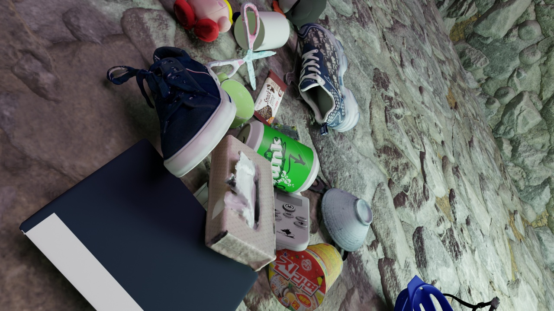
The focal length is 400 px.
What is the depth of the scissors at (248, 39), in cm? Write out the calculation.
Edge pixels: (247, 2), (210, 68)
Actual size parallel to the image plane ≈ 14.2 cm
Apparent size = √((247 − 210)² + (68 − 2)²) = 76 px
Depth = focal length × actual size / apparent size = 400 × 14.2 / 76 = 74.7 cm
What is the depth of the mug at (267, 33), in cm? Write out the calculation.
Edge pixels: (233, 31), (290, 31)
Actual size parallel to the image plane ≈ 12.1 cm
Apparent size = 290 − 233 = 57 px
Depth = focal length × actual size / apparent size = 400 × 12.1 / 57 = 84.9 cm
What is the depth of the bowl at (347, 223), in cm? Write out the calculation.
Edge pixels: (347, 191), (347, 251)
Actual size parallel to the image plane ≈ 12.1 cm
Apparent size = 251 − 191 = 60 px
Depth = focal length × actual size / apparent size = 400 × 12.1 / 60 = 80.7 cm
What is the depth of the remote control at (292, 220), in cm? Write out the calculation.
Edge pixels: (292, 193), (292, 250)
Actual size parallel to the image plane ≈ 9.4 cm
Apparent size = 250 − 193 = 57 px
Depth = focal length × actual size / apparent size = 400 × 9.4 / 57 = 66.0 cm
